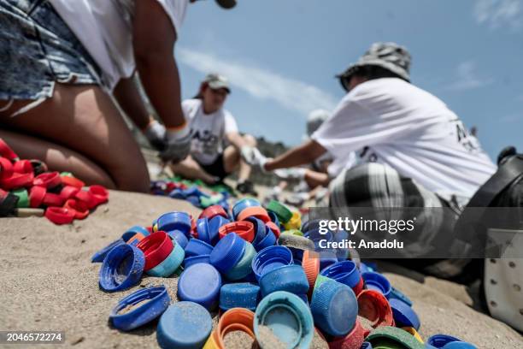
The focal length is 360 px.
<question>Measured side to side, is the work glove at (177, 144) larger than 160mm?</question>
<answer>no</answer>
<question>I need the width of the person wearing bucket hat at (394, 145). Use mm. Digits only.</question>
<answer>514</answer>
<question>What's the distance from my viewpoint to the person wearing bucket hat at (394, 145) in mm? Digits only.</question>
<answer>1191</answer>
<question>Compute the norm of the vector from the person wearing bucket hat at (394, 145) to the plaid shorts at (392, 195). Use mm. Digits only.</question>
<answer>220</answer>
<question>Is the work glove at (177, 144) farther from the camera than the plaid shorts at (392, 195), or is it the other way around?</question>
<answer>work glove</answer>
